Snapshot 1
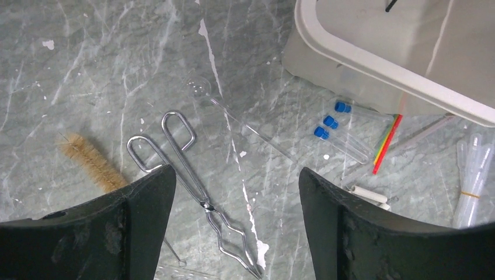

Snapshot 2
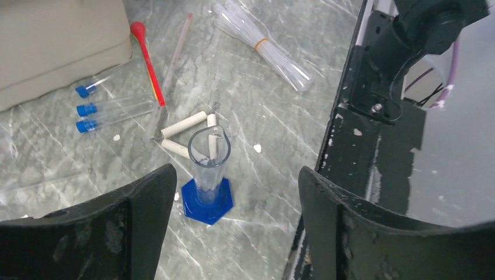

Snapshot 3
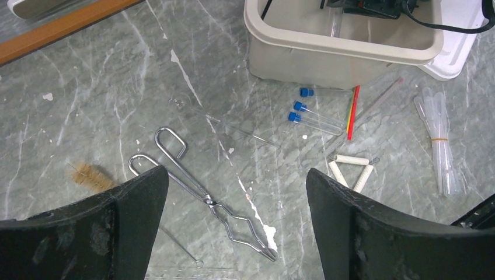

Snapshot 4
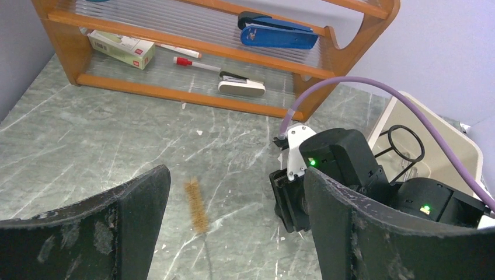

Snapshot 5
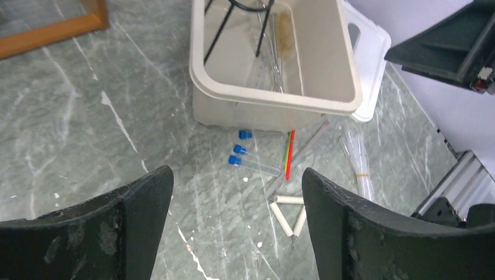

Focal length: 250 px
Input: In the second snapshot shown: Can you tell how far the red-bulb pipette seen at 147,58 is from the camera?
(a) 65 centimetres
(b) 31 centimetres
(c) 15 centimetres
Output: b
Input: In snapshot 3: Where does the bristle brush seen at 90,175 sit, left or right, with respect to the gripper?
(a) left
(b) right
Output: a
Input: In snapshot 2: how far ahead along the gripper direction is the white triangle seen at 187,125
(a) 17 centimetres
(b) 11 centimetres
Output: b
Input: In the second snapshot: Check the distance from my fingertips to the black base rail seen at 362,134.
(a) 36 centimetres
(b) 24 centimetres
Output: b
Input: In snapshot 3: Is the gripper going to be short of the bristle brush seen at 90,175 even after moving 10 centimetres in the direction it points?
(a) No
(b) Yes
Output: a
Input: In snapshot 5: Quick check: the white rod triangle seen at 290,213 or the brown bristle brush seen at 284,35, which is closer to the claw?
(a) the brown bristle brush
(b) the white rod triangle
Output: b
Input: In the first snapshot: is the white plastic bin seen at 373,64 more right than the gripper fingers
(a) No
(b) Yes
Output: b
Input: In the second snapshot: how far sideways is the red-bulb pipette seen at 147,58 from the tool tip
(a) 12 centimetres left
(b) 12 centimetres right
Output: a
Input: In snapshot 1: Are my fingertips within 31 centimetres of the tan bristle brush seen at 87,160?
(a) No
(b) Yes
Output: b
